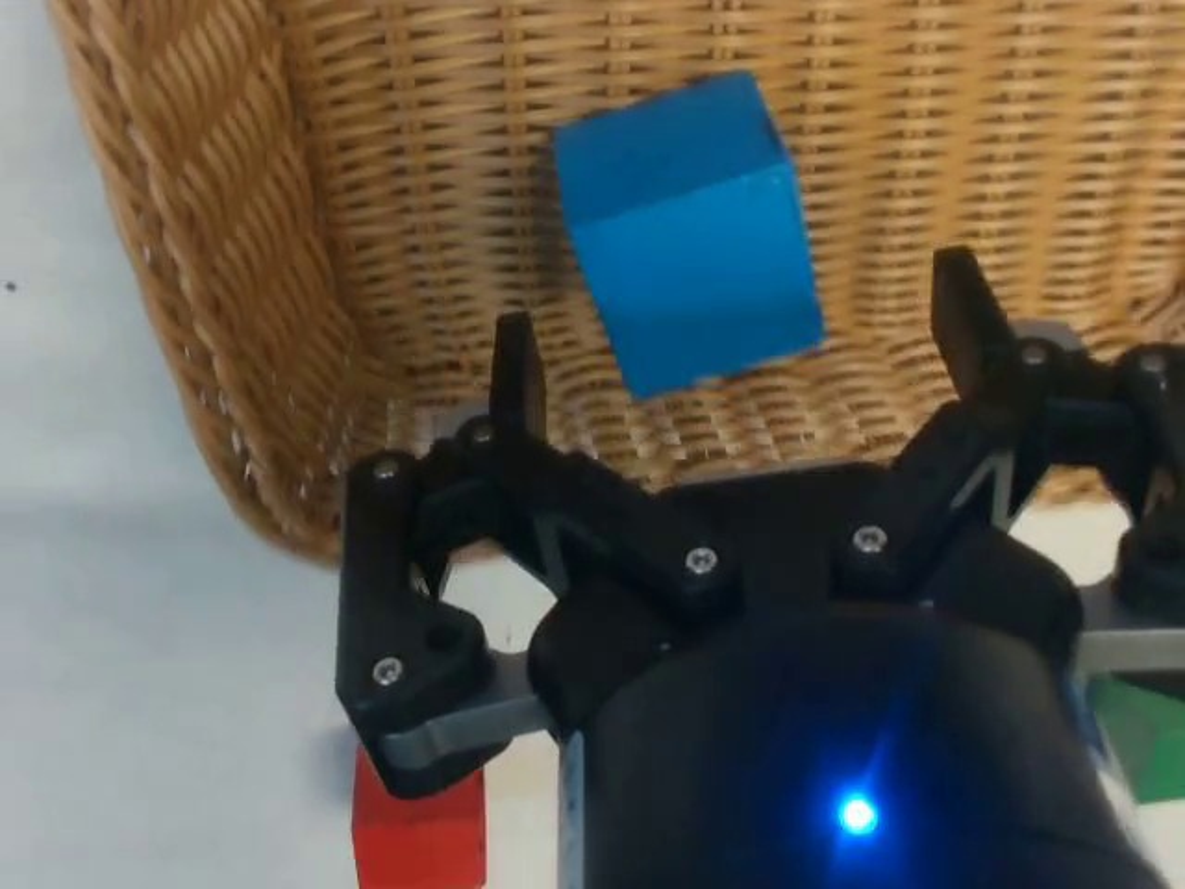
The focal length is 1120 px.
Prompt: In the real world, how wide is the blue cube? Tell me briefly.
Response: About 4.9 centimeters.

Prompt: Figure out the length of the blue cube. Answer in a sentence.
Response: I'd say 6.8 centimeters.

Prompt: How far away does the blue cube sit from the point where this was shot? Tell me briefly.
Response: Depth: 24.1 centimeters.

